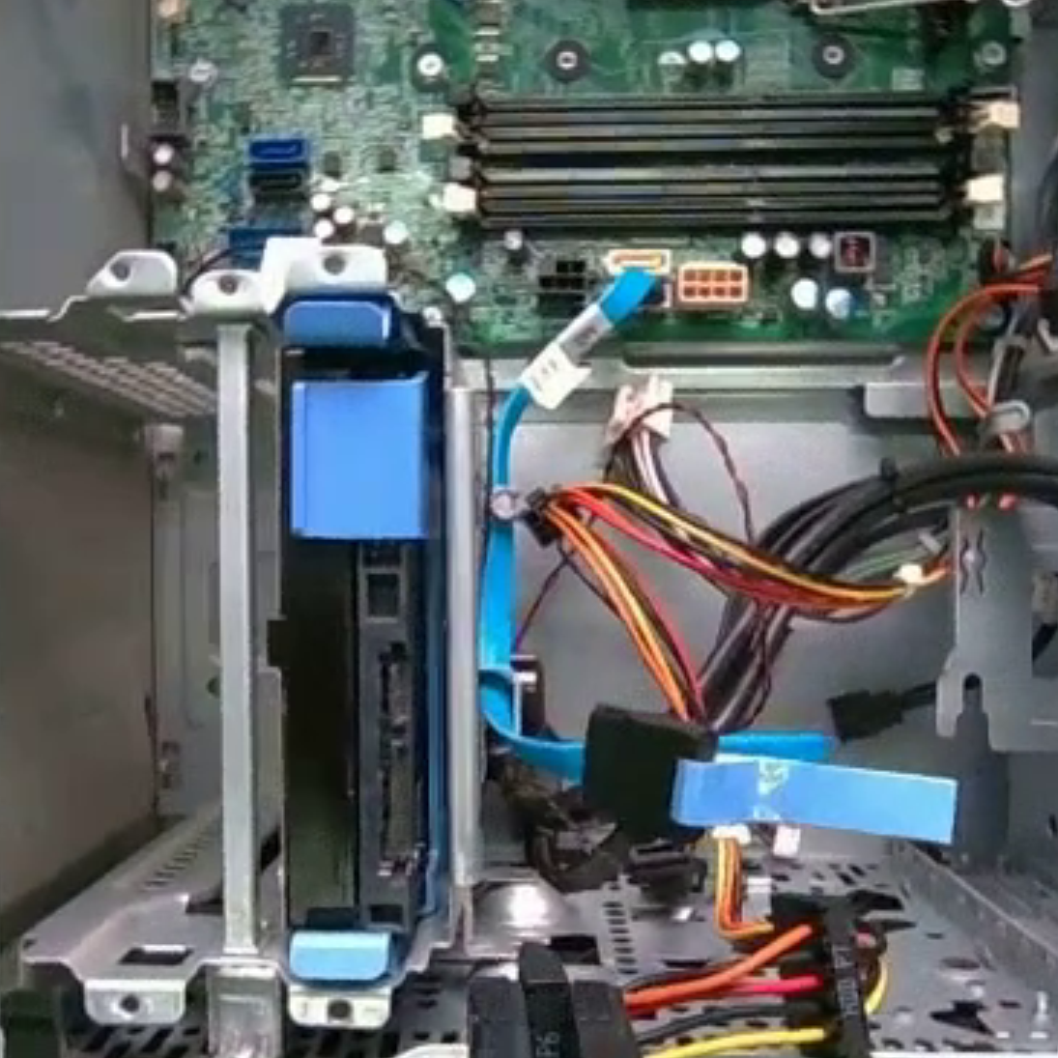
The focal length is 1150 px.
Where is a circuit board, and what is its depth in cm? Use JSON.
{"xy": [523, 82], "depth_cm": 32.7}
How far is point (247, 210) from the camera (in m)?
0.33
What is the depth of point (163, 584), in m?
0.35
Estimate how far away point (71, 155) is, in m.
0.28
